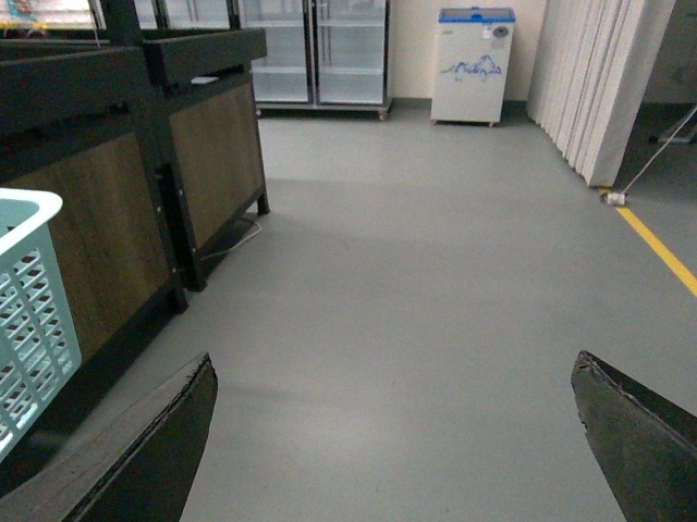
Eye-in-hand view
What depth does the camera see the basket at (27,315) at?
~0.404 meters
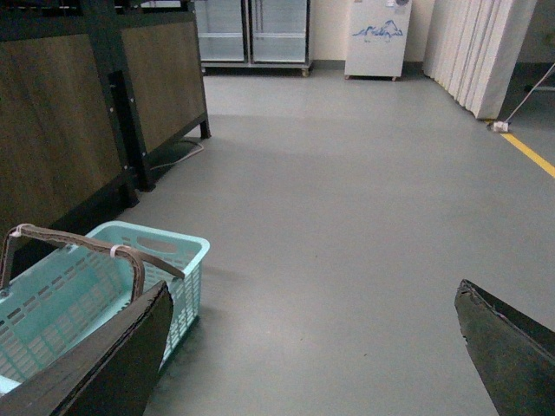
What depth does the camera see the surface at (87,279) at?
~0.721 meters
